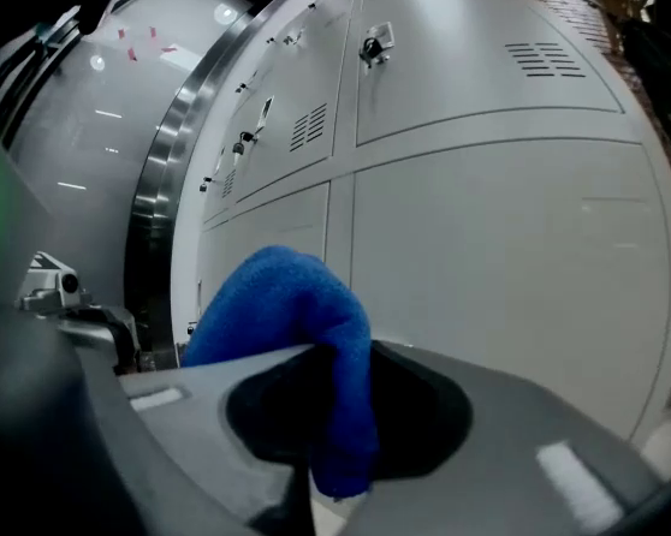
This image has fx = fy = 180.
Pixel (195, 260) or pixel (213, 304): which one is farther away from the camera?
Pixel (195, 260).
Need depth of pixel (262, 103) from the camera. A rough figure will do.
About 34 centimetres.
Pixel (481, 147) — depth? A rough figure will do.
About 9 centimetres.
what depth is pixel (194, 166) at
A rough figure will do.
About 51 centimetres.
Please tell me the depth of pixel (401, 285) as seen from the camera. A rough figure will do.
About 13 centimetres.
